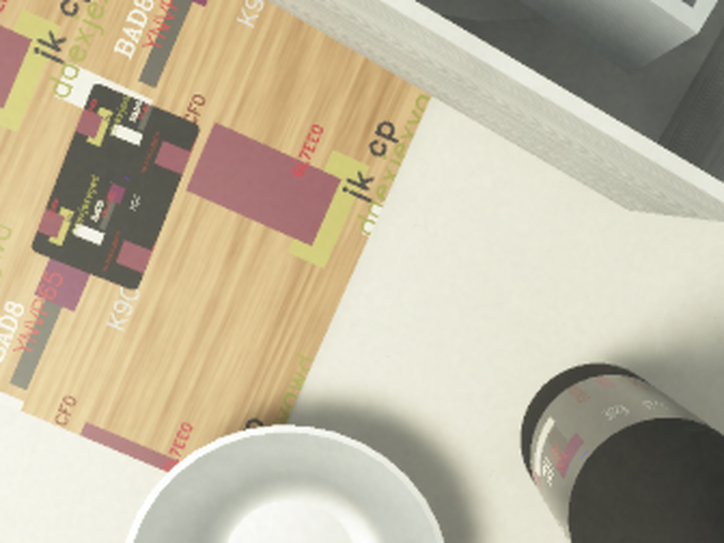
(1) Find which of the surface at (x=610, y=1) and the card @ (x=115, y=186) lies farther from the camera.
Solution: the card @ (x=115, y=186)
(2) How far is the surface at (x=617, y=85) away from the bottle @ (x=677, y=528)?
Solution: about 10.8 inches
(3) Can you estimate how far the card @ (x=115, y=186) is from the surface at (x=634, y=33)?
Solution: about 10.2 inches
